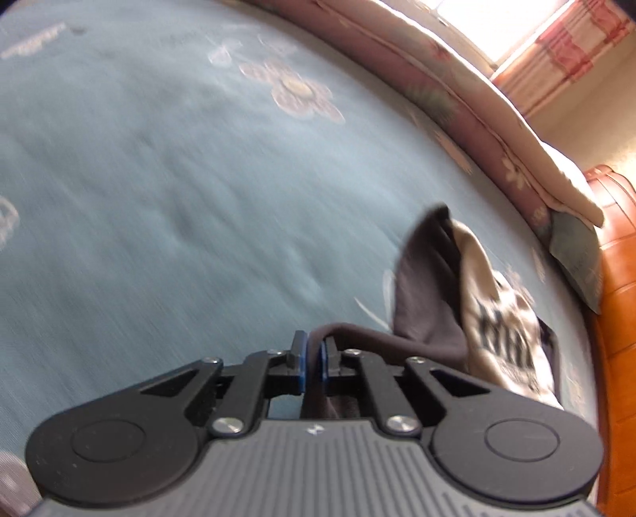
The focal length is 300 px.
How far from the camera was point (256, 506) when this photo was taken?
0.039 m

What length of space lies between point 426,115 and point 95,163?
0.850m

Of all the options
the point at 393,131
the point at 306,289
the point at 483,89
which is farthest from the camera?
the point at 483,89

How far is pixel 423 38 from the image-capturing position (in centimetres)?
61.4

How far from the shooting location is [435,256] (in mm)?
315

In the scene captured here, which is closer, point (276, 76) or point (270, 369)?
point (270, 369)

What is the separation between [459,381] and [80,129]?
0.315 metres

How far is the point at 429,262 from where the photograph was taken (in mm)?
309

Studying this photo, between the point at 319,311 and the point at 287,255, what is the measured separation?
5.0cm

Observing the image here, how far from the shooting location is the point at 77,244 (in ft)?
0.479

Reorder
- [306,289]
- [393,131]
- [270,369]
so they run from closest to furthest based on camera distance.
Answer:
[270,369]
[306,289]
[393,131]

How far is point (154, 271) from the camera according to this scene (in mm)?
169

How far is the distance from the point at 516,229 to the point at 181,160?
82.8cm

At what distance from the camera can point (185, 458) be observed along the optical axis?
1.91 inches

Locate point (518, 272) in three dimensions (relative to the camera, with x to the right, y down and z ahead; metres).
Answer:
(0.433, 0.010, 0.524)

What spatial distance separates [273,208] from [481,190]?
632mm

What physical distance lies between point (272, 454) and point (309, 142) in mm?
334

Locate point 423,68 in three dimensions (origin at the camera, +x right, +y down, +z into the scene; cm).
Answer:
(31.6, -57.9, 67.6)

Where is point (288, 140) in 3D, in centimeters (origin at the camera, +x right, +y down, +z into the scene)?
(-3.0, -14.3, 30.9)

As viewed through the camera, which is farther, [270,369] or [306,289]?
[306,289]

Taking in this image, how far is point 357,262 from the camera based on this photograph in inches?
10.52

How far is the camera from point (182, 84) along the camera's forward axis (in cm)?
27.0

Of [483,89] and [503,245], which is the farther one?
[483,89]
